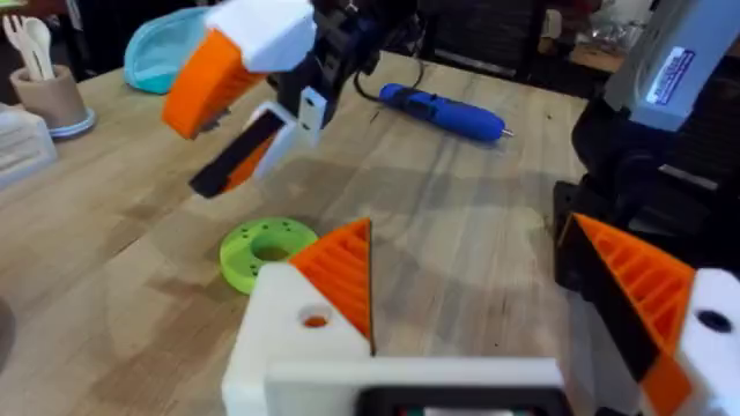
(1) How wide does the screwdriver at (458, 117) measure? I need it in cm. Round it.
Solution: 4 cm
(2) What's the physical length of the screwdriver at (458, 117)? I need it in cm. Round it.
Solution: 22 cm
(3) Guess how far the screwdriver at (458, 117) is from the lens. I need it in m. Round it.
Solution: 0.63 m
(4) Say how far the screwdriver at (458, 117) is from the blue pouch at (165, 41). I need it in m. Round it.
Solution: 0.45 m
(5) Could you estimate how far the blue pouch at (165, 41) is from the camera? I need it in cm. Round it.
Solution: 62 cm
